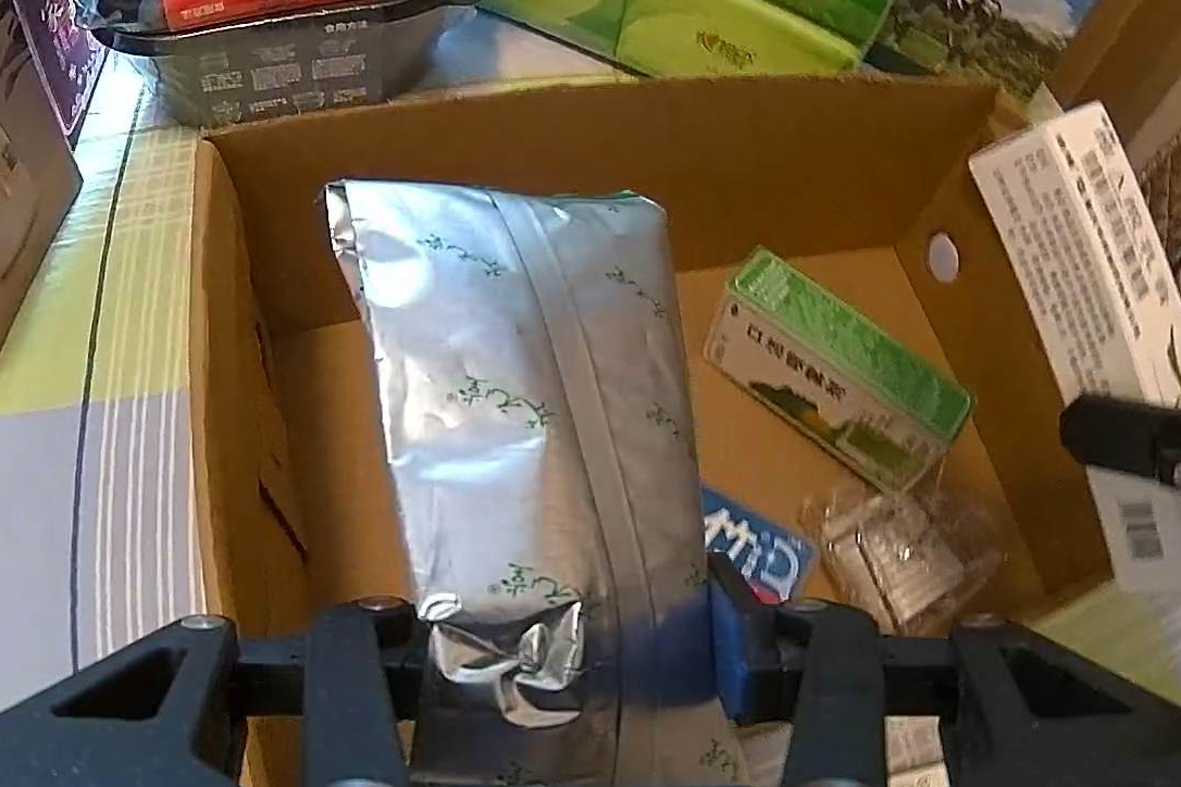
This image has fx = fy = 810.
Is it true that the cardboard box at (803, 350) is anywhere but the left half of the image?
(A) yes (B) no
A

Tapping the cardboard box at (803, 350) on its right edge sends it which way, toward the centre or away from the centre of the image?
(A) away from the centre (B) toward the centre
B

